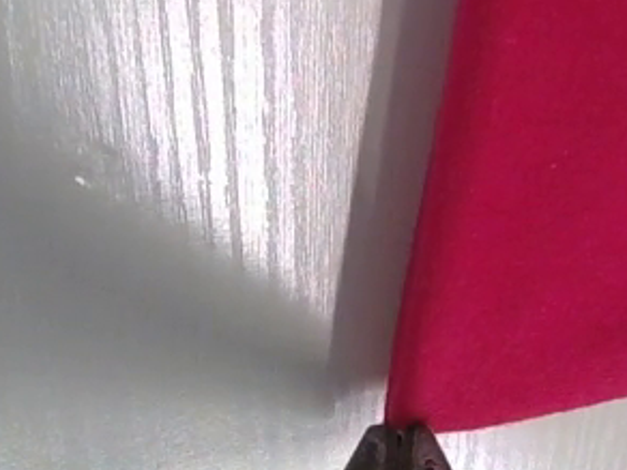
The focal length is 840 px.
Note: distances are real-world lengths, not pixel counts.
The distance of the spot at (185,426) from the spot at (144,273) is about 1 inch.
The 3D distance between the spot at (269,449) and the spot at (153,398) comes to 1 inch.
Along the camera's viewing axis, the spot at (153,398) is 5 inches out.
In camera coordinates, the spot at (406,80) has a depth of 5 inches.
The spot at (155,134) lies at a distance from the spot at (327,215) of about 1 inch.
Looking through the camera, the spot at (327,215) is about 5 inches away.
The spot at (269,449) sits 6 inches from the camera.
